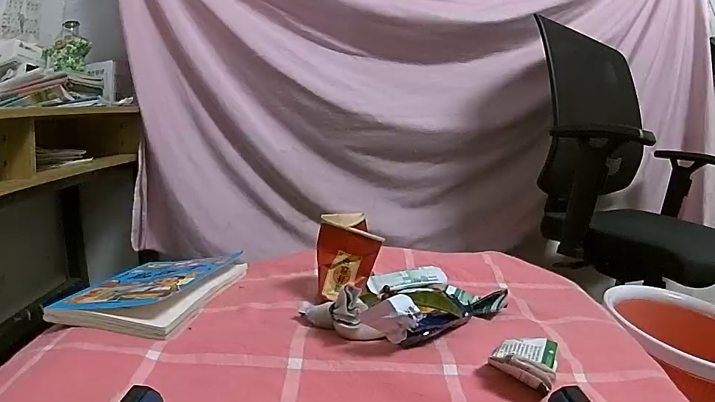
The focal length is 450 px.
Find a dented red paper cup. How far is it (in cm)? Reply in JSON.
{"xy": [345, 258], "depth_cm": 40.2}
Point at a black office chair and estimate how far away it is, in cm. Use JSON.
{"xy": [620, 177], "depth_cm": 115.3}
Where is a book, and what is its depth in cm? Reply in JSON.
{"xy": [150, 294], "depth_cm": 37.3}
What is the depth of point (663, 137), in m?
1.173
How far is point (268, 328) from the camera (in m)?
0.359
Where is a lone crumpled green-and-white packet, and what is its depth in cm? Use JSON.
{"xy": [526, 361], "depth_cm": 27.8}
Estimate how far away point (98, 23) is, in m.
1.120
